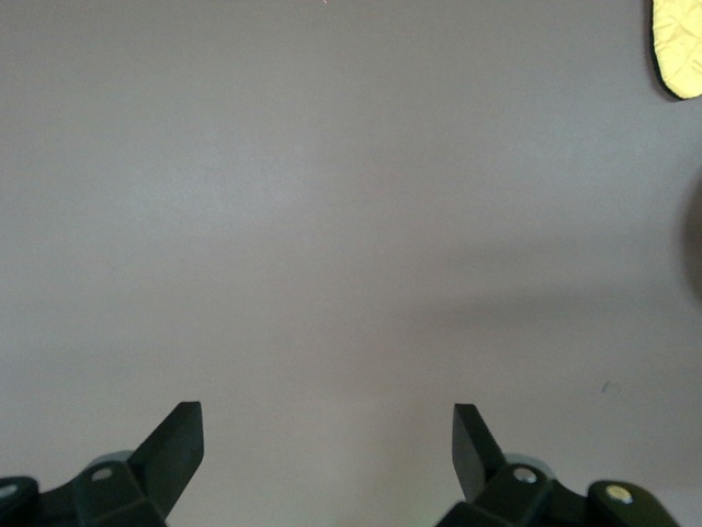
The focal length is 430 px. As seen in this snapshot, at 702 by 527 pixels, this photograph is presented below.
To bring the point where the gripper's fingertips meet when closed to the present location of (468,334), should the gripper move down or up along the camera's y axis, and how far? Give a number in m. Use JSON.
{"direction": "down", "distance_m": 0.035}

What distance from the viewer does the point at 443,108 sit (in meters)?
0.58

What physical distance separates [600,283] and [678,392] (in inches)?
8.12

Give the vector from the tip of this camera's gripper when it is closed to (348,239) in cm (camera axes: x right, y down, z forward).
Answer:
(0.1, -10.3, 44.5)

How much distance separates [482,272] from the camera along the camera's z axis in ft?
2.00

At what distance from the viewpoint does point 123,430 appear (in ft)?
2.17

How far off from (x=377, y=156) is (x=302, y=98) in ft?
0.43

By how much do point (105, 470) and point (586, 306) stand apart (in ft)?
2.12

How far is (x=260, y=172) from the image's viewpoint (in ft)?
1.98

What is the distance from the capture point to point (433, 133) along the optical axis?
588 mm

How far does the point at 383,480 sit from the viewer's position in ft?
2.16

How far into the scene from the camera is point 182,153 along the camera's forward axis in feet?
1.98

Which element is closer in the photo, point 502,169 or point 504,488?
point 504,488

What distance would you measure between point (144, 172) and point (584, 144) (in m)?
0.62

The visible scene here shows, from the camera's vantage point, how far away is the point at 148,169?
0.61 meters

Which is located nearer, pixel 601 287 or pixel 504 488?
pixel 504 488

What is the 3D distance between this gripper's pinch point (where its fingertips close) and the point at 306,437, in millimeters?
532

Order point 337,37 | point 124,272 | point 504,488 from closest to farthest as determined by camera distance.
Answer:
point 504,488
point 337,37
point 124,272

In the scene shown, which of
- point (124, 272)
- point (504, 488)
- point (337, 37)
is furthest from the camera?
point (124, 272)

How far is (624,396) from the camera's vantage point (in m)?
0.63

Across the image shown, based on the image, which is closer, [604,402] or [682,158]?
[682,158]

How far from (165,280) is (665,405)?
2.522 feet

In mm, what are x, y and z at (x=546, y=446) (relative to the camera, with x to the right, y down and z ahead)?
(293, 271, 643)

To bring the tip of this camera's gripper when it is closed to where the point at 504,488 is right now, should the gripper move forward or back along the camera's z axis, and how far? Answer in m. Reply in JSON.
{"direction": "back", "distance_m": 0.064}

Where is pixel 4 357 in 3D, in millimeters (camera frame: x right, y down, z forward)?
(-541, 138, 653)

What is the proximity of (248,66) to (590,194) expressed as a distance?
510mm

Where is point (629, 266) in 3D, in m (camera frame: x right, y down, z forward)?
(0.394, -0.003, 0.605)
